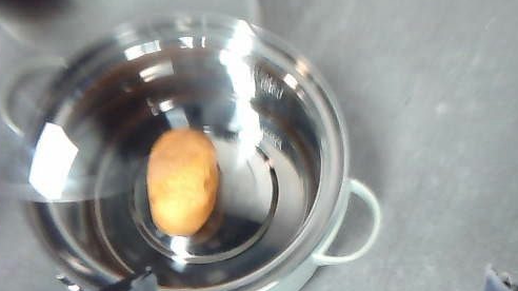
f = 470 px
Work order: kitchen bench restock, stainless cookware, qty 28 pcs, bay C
(1) how much left or right till im lined up with the potato at 182,181
A rough figure will do.
Solution: 12 centimetres to the left
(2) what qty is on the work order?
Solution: 28 pcs
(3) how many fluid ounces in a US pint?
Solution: 16 fl oz
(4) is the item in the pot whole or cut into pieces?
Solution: whole
(5) Compute the distance along the gripper's forward axis from the finger tips to the pot at 245,190. A rough figure will do.
Solution: 33 centimetres
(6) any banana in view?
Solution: no, none
(7) left or right of the jaws: the pot at 245,190
Solution: Left
(8) How far forward until the jaws are level with the potato at 182,181? A rough figure will do.
Solution: 24 centimetres
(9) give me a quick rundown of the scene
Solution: A shiny metal pot with looped side handles sits on a grey surface. Inside it is a single rounded, orange-brown item that looks like a potato. The image is a bit blurry, with bright reflections on the metal.
